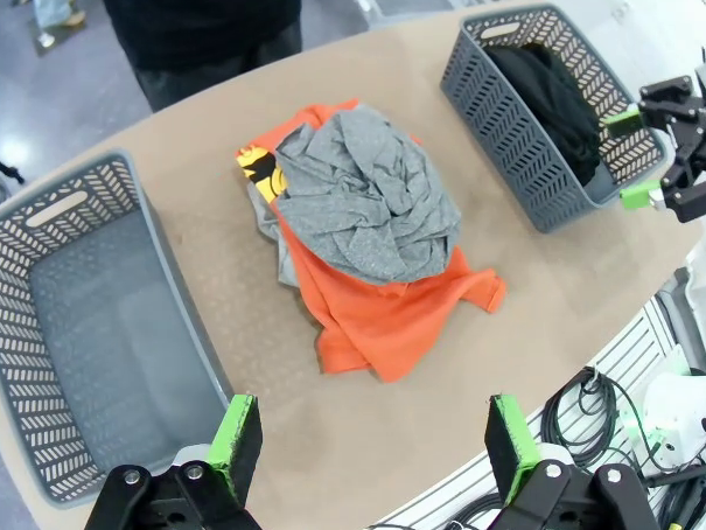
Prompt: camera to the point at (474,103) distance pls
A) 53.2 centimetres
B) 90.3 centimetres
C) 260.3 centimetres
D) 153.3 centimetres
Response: A)

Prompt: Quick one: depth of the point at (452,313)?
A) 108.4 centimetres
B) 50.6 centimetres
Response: B)

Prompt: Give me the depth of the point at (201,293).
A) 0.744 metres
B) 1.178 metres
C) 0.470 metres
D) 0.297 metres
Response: C)

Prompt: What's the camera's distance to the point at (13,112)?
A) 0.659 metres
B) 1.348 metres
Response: B)

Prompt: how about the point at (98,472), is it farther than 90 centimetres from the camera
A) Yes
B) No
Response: B)

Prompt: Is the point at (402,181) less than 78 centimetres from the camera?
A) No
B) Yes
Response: B)

